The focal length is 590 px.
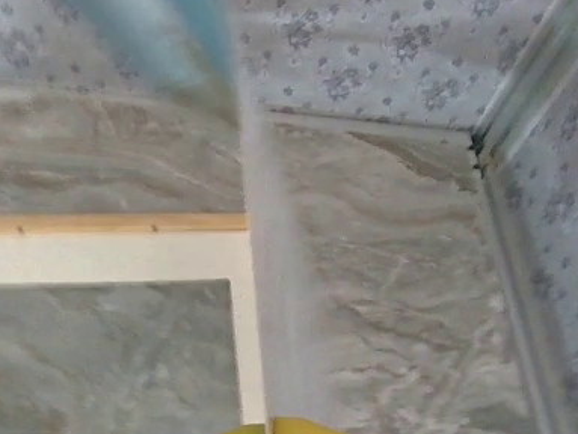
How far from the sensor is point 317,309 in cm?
52.5

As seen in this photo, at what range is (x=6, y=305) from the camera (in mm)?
469

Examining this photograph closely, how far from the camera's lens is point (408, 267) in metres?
0.57

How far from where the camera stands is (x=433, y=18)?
0.60 meters

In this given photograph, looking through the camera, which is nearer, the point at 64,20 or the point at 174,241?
the point at 174,241

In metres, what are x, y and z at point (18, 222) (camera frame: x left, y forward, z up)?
(0.238, 0.509, -0.005)

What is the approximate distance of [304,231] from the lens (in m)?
0.57

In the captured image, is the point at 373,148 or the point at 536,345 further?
the point at 373,148

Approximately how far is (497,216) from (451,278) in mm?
110

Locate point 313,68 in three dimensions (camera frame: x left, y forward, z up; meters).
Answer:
(-0.025, 0.640, 0.160)

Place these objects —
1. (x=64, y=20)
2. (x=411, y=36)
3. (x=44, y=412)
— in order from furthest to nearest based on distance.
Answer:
(x=411, y=36)
(x=64, y=20)
(x=44, y=412)

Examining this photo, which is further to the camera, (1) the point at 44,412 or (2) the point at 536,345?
(2) the point at 536,345

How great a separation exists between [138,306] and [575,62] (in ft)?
1.61

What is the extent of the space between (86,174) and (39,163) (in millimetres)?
46

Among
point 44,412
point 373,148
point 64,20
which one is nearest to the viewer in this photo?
point 44,412

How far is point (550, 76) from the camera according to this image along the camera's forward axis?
635mm

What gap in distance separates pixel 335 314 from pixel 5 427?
0.28m

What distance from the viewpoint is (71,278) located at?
19.42 inches

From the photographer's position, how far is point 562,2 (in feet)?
1.94

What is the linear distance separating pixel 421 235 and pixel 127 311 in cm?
29.7

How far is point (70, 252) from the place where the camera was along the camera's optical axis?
1.663 ft

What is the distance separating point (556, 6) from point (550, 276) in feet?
0.89

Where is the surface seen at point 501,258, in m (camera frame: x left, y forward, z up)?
(-0.215, 0.604, -0.042)
